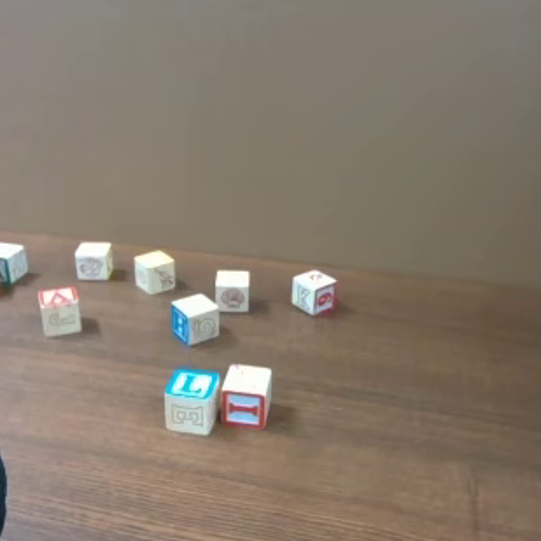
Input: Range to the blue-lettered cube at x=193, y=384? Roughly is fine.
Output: about 38 cm
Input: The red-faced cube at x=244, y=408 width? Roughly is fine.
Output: about 3 cm
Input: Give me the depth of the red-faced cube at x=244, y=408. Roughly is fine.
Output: about 38 cm
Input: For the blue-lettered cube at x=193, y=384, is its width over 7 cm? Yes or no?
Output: no
